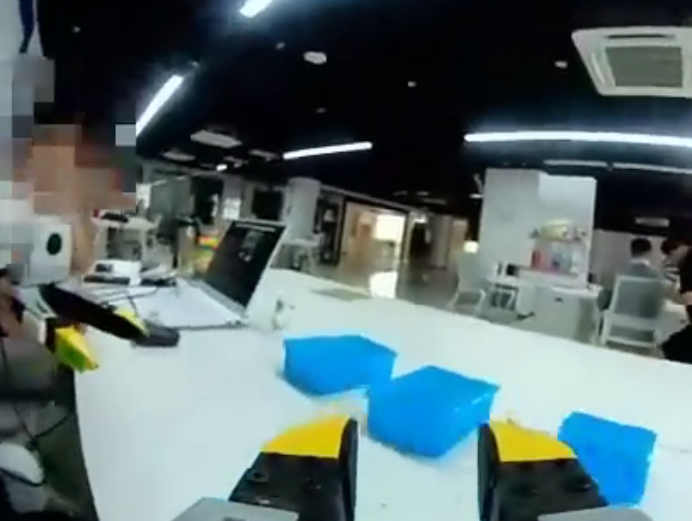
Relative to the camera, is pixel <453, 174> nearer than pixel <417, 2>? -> No.
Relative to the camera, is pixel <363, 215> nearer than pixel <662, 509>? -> No.
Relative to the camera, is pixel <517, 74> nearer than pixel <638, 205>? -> Yes.
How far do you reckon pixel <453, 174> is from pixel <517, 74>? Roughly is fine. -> 1.9 m.
